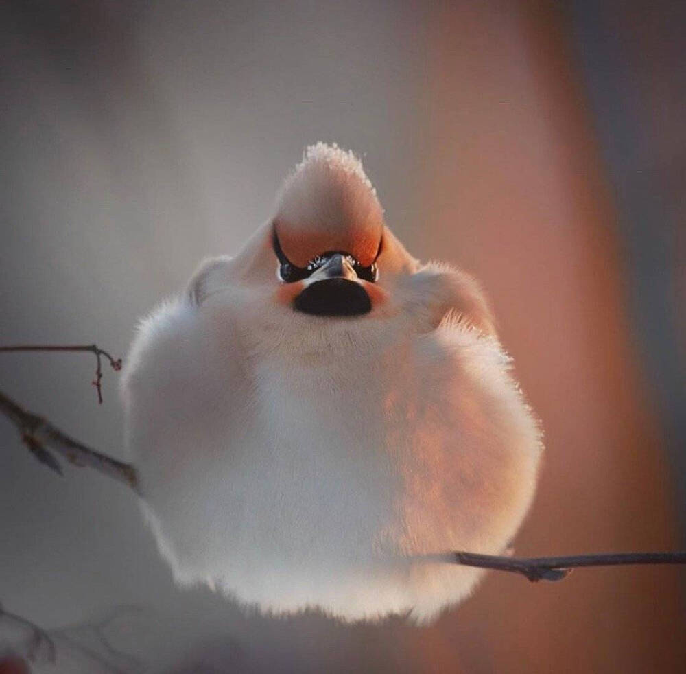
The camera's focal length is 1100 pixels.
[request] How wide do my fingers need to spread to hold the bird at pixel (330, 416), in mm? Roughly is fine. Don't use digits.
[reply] Ninety-nine millimetres
